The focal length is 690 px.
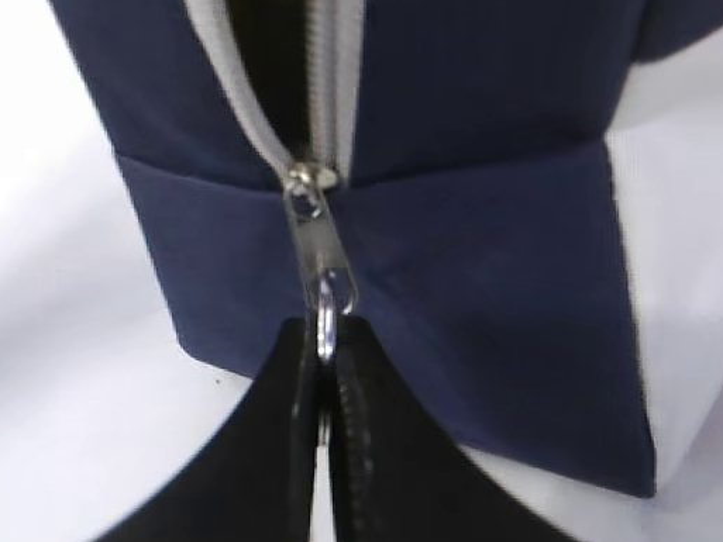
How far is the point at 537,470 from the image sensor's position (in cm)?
19.1

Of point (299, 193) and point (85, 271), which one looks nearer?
point (299, 193)

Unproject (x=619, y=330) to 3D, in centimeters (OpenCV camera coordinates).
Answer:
(4.9, 1.1, 13.7)

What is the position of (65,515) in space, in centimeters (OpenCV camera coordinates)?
(-8.5, 7.0, 20.2)

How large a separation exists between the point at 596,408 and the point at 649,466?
0.77 inches

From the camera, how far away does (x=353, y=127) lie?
11.4cm

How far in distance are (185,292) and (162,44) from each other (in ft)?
0.260

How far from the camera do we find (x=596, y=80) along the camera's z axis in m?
0.109

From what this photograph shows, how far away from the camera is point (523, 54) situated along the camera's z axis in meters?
0.104

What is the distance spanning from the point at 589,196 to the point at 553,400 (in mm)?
52

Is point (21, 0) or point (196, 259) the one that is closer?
point (196, 259)

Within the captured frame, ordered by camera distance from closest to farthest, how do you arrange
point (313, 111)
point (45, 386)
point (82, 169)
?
point (313, 111), point (45, 386), point (82, 169)

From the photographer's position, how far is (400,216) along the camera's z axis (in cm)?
13.2

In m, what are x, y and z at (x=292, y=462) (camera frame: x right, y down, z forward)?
(-0.008, 0.021, 0.077)

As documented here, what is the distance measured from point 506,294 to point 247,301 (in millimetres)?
61

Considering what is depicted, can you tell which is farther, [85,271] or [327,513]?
[85,271]

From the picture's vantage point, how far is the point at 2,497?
0.210m

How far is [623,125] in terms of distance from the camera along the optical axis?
12.6 cm

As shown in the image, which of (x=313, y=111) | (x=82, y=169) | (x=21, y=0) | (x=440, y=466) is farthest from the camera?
(x=21, y=0)

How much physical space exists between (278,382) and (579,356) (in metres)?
0.074

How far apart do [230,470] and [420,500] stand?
20 mm

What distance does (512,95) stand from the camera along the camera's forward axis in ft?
0.359

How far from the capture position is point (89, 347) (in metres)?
0.245
